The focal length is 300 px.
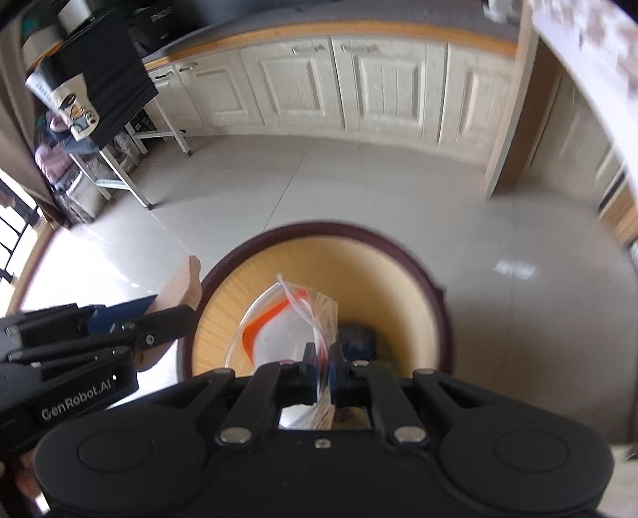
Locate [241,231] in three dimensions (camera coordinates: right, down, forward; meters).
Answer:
(-0.281, -0.151, 0.947)

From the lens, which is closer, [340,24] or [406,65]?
[340,24]

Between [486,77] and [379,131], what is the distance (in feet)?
1.45

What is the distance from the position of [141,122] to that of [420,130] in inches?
54.77

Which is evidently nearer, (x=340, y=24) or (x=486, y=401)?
(x=486, y=401)

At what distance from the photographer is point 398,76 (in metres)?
0.73

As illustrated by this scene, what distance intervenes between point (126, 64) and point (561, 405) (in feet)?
5.77

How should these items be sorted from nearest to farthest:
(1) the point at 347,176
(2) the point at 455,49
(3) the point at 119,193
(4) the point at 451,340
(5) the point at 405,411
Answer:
(5) the point at 405,411
(4) the point at 451,340
(2) the point at 455,49
(1) the point at 347,176
(3) the point at 119,193

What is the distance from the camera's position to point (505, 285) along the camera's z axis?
0.72 m

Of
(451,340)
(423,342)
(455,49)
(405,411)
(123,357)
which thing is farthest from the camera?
(455,49)

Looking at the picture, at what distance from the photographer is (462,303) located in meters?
0.72

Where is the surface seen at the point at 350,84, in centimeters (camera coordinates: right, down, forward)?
(7.9, -62.5, 81.5)

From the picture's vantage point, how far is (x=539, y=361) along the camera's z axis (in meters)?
0.62

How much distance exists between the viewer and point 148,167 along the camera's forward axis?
1260 millimetres

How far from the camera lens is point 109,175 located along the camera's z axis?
1151 millimetres

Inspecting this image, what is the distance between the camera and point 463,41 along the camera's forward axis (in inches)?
20.69

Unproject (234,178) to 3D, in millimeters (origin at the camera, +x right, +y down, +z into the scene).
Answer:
(-357, -385, 1074)

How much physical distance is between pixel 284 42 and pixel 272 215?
590 millimetres

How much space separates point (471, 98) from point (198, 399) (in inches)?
38.14

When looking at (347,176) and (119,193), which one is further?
(119,193)

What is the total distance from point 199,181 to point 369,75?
778mm

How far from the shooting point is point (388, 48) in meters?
0.65

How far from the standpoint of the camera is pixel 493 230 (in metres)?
0.80
